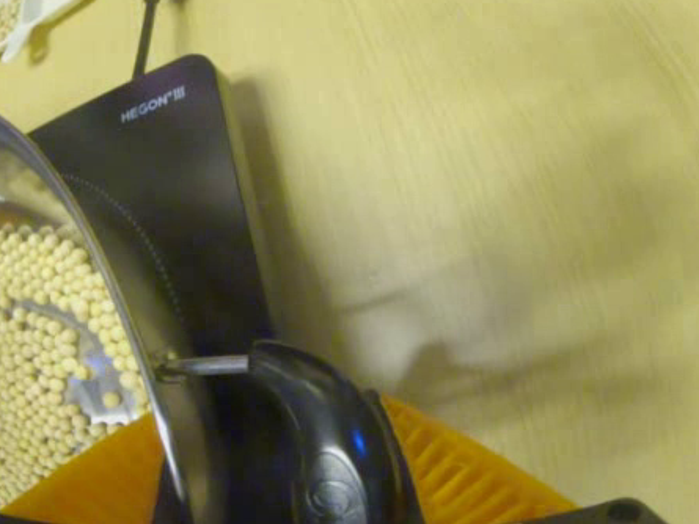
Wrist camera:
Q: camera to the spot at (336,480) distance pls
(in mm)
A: 100
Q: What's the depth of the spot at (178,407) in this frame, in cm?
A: 10.9
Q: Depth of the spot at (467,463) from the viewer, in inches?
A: 4.4
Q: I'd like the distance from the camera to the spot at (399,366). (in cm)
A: 20.5
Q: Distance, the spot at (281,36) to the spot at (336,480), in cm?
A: 23.5
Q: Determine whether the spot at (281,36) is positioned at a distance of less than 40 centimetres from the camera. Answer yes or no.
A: yes
